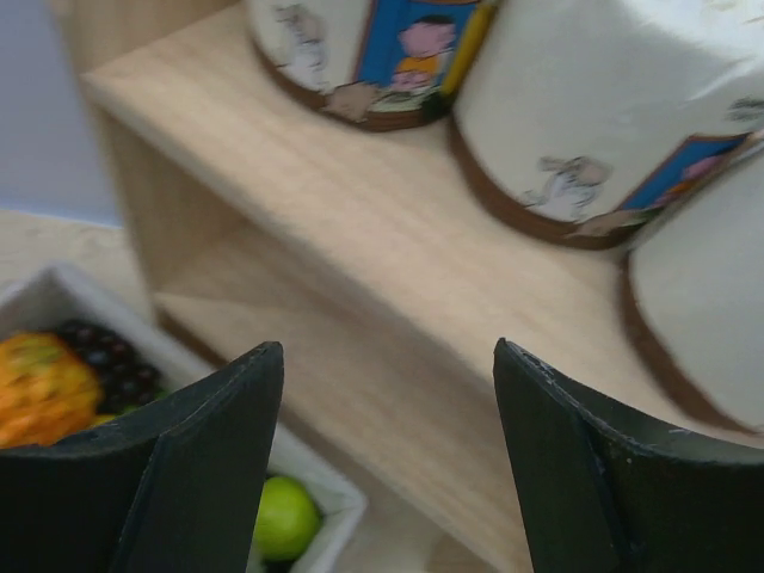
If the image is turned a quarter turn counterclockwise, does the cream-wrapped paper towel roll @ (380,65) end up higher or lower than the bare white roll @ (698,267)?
lower
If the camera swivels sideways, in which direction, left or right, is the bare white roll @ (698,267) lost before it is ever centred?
left
